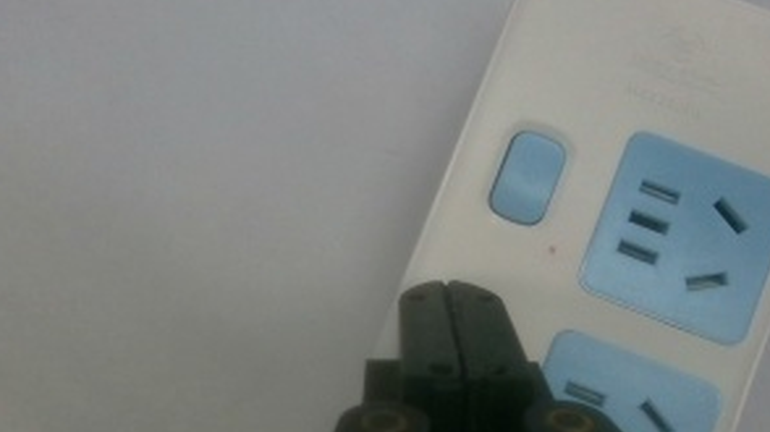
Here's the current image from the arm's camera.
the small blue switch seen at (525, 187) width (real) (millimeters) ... 11
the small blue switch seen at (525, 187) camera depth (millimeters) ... 113
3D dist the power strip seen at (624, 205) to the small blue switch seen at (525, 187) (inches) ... 0.8
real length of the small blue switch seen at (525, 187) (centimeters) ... 1.8
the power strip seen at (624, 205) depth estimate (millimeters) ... 112
